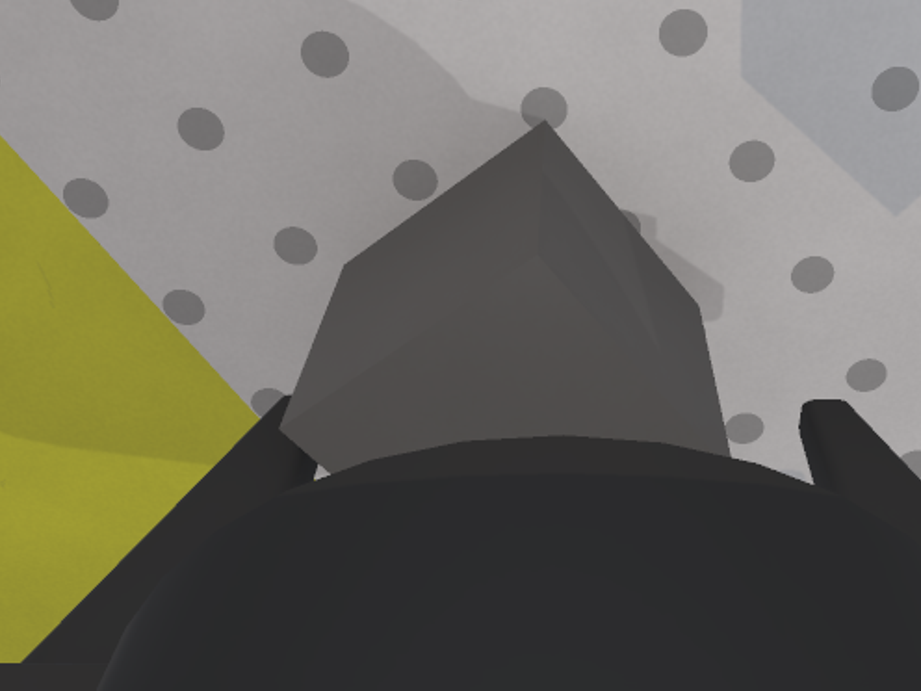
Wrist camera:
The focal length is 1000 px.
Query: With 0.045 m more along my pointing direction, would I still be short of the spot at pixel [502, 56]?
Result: no
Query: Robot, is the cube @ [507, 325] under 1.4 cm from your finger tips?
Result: no
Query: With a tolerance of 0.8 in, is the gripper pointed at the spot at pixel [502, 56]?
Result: no
